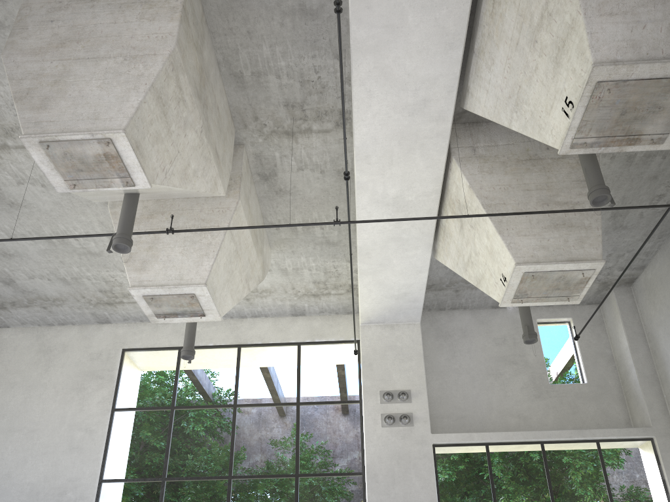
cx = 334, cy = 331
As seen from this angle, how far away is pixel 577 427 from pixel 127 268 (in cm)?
1001

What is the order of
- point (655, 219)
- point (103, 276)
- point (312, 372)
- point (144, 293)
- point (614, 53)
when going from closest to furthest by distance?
1. point (614, 53)
2. point (144, 293)
3. point (655, 219)
4. point (103, 276)
5. point (312, 372)

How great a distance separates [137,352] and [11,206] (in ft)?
56.9

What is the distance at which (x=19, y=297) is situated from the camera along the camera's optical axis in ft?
44.6

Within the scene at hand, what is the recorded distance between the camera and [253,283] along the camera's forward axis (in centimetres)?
1038

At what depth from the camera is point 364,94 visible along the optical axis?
7.74 metres

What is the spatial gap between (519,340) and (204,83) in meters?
9.61

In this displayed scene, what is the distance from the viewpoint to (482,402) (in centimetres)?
1322

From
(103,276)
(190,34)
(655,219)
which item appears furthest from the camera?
(103,276)

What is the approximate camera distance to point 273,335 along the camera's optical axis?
1435cm

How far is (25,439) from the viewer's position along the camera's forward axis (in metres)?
13.4

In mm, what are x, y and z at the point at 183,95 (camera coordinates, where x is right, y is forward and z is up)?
(-1731, 6568, 2689)

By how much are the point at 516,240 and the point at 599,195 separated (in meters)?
1.76

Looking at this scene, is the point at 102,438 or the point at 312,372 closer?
the point at 102,438

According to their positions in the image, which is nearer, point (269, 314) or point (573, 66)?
point (573, 66)

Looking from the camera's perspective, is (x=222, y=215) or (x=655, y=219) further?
(x=655, y=219)

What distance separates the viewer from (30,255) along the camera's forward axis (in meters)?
12.1

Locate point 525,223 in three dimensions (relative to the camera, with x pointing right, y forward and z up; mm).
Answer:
(2707, 8156, 1520)

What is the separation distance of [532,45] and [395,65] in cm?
188

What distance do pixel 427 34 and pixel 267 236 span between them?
5.56 m

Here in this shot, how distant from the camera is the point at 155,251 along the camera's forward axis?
8.55 metres

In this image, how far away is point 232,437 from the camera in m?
13.1

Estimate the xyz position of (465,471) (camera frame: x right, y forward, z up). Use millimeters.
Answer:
(6809, 29979, -7349)
